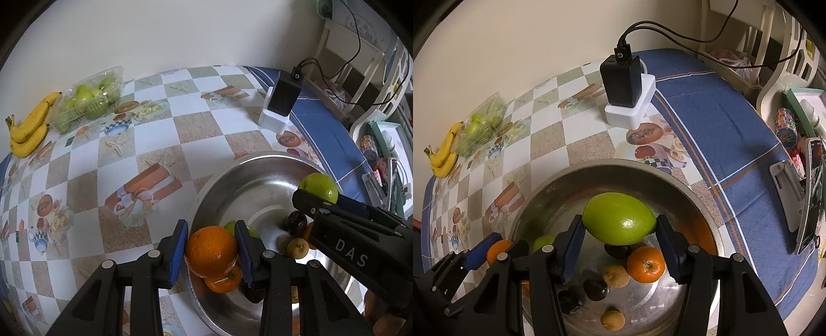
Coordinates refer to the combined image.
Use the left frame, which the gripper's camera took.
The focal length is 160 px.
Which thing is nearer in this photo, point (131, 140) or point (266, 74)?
point (131, 140)

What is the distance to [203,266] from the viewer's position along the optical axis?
0.09m

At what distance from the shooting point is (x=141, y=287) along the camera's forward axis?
5.1cm

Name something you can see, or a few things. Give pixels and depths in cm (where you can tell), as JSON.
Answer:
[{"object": "bananas", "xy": [28, 131]}, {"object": "smaller orange", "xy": [223, 280], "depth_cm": 12.0}, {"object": "steel bowl", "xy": [232, 181], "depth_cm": 17.6}, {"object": "checked tablecloth", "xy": [108, 144], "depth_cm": 21.0}]

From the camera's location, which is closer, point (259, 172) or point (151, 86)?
point (259, 172)

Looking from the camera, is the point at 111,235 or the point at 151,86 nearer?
the point at 111,235

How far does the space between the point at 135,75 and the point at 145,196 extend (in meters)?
0.32

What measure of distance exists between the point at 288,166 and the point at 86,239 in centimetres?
28.1

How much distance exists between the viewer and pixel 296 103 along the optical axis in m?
0.30

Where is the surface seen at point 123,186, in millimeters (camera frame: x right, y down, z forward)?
(-111, 7, 184)

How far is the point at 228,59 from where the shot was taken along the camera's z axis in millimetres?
333

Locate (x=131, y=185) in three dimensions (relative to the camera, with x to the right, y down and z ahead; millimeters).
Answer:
(-100, 4, 186)

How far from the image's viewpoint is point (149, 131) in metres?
0.23

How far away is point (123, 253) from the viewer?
0.15 metres

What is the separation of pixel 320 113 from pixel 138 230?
44.6cm

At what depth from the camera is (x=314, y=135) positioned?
0.844ft

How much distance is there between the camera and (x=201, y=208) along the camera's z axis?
5.99 inches

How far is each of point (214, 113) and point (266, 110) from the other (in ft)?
0.28
